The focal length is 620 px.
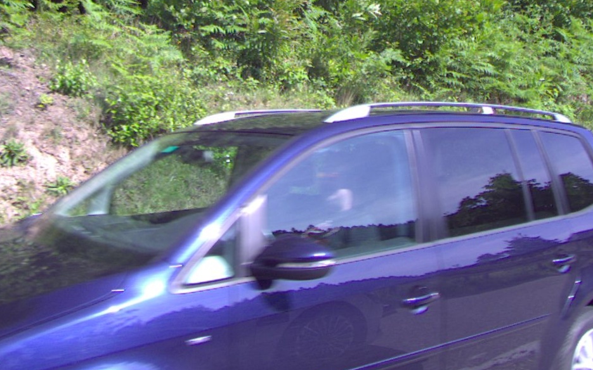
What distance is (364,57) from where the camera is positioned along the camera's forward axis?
36.2 feet

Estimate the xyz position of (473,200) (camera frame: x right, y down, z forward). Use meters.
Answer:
(0.95, 0.07, 3.57)

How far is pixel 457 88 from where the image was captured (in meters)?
11.3

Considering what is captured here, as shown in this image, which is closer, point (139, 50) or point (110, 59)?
point (110, 59)

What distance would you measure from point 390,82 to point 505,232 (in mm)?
8286

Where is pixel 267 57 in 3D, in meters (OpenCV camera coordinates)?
(-0.44, -1.82, 9.19)

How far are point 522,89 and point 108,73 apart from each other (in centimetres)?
718

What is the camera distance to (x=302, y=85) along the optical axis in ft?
31.7

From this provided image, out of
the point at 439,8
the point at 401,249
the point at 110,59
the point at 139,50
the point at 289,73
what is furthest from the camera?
the point at 439,8

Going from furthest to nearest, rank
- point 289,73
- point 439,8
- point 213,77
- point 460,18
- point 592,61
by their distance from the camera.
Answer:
1. point 592,61
2. point 460,18
3. point 439,8
4. point 289,73
5. point 213,77

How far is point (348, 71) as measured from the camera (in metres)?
10.3

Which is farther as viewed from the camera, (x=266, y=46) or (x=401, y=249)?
(x=266, y=46)

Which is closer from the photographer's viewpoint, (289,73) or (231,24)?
(231,24)

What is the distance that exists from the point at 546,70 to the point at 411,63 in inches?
106

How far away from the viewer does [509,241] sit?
9.03 feet

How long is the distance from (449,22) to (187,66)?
16.0 ft

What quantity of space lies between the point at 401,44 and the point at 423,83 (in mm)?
810

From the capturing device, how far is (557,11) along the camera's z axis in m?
15.4

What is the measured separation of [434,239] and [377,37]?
369 inches

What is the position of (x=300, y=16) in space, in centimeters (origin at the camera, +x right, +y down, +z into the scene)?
(6, -280, 1070)

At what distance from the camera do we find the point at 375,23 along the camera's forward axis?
1125 centimetres

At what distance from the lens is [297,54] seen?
33.9ft

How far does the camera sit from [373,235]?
103 inches
